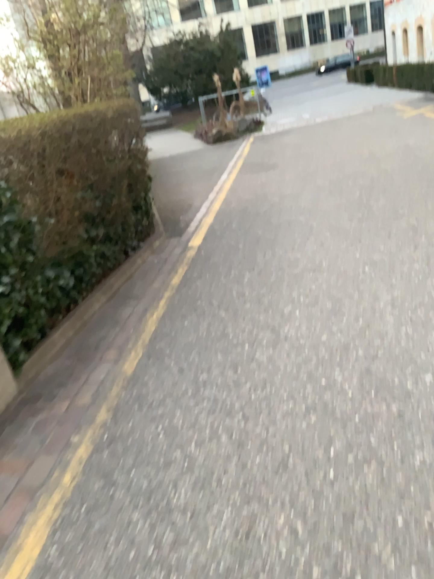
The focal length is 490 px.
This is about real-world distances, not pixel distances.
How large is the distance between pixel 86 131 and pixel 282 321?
2.17 meters

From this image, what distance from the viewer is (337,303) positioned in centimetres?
315

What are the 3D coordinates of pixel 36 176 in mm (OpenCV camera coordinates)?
(-1179, -700, 3186)

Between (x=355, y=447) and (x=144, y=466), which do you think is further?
(x=144, y=466)

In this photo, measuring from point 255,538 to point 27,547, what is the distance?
34.3 inches

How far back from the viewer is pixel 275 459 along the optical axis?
1966 millimetres

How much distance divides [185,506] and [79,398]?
1.15 meters

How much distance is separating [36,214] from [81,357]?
0.98m

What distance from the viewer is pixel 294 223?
4.97 m

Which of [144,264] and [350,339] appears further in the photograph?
[144,264]

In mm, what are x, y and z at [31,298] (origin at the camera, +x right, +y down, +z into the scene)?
(-1151, 96, 3035)

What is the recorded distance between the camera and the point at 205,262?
4.52 m

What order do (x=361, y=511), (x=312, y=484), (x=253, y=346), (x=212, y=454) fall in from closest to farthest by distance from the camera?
(x=361, y=511) < (x=312, y=484) < (x=212, y=454) < (x=253, y=346)

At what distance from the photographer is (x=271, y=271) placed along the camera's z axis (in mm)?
3938

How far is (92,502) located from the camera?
1.98m

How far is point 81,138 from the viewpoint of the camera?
374 cm

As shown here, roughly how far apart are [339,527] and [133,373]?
5.22 feet

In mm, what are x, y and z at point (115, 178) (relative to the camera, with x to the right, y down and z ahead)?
(-917, -952, 4426)

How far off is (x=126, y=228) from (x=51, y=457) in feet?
9.06

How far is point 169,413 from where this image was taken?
2.42m

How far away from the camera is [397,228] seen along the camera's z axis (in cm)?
421

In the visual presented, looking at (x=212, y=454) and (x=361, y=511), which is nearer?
(x=361, y=511)

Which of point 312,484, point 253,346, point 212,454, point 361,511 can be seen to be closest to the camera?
point 361,511
